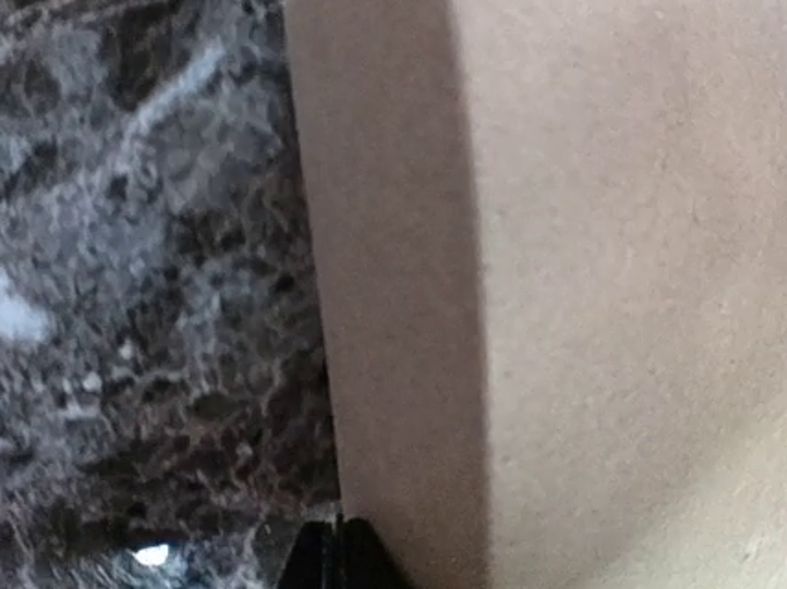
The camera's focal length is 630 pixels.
<question>How much must you move, and which ways, to put your fingers on the cardboard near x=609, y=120?
(a) left: 24 millimetres, up: 73 millimetres and back: 11 millimetres
(b) right: 24 millimetres, up: 73 millimetres and back: 11 millimetres
(c) left: 24 millimetres, down: 73 millimetres and back: 11 millimetres
(d) right: 24 millimetres, down: 73 millimetres and back: 11 millimetres</question>
<answer>(b)</answer>
